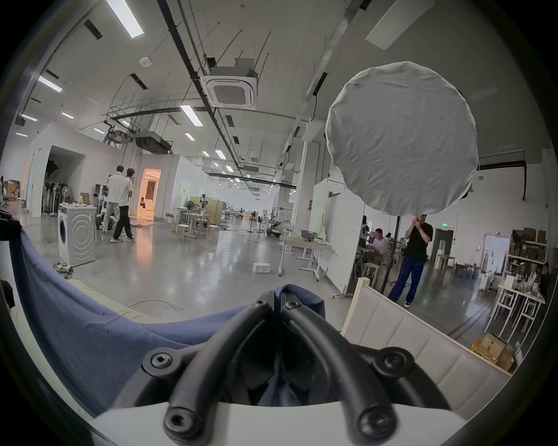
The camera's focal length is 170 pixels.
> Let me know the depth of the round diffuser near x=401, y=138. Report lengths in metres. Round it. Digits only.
0.6
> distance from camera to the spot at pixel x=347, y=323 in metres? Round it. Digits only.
0.8
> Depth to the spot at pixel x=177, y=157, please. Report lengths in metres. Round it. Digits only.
5.7
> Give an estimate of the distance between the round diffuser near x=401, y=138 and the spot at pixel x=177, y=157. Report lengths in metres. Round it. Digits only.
7.5
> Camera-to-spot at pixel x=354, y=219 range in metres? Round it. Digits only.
2.5
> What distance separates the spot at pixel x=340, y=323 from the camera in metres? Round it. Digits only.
1.7
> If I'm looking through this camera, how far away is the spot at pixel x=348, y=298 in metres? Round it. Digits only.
2.3
